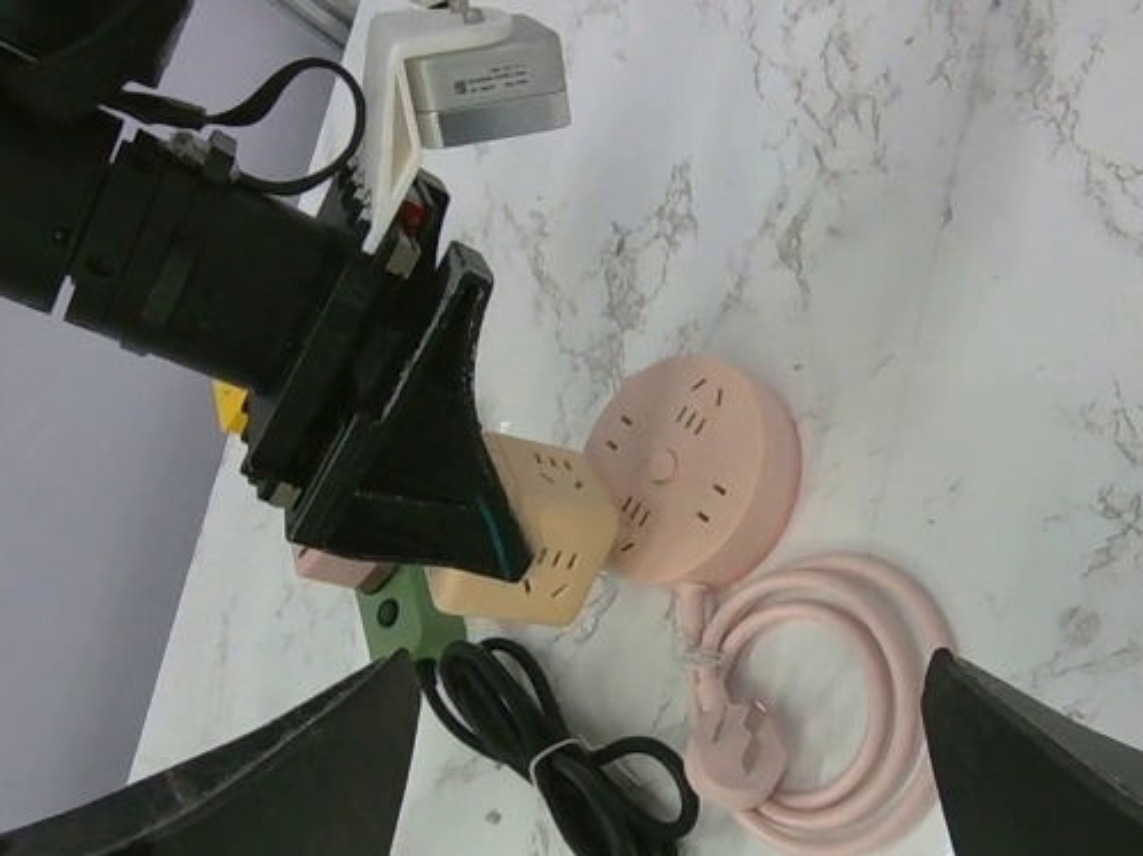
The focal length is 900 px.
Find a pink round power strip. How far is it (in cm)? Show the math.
Position in the image: (691, 448)
Edges: (693, 356), (693, 581)
Size in the image = 581 - 356 = 225 px
Physical size: about 9.7 cm
Depth = focal length * physical size / size in the image = 900 * 9.7 / 225 = 38.8 cm
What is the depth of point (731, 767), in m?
0.323
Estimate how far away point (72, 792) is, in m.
0.719
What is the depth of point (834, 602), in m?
0.350
